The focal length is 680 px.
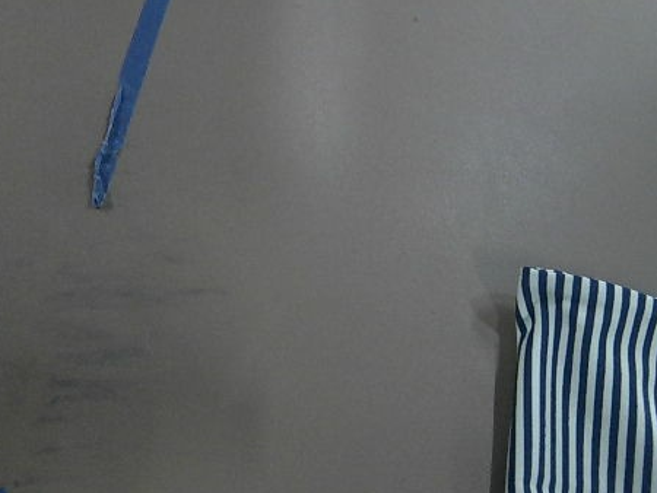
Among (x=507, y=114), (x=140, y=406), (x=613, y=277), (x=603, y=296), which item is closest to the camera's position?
(x=140, y=406)

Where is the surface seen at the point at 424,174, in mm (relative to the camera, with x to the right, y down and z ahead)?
(43, -32, 303)

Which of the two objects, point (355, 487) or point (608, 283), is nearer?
point (355, 487)

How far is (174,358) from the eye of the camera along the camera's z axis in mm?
246

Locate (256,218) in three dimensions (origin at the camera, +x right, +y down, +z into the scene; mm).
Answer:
(-29, -12, 275)

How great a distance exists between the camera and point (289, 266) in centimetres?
27.0

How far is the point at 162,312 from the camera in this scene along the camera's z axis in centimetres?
25.1

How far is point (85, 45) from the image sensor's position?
11.41 inches

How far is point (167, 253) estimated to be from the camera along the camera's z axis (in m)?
0.261

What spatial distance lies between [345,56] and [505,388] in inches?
6.58

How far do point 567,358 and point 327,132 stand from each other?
139mm

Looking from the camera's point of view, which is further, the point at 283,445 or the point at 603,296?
the point at 603,296

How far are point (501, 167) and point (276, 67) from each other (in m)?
0.113

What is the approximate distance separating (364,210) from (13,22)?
0.167 meters

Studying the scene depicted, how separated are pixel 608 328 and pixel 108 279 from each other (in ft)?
0.653

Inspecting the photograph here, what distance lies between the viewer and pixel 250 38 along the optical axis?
311mm

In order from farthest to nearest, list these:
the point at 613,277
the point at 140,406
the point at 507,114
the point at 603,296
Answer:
the point at 507,114, the point at 613,277, the point at 603,296, the point at 140,406

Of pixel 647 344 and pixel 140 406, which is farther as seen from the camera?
pixel 647 344

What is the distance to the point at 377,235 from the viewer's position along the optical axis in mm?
285

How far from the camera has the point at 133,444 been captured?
231 millimetres

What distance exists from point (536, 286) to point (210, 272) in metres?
0.133

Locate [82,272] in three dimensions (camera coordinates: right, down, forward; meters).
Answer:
(-0.090, 0.009, 0.250)

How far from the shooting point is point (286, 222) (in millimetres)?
278
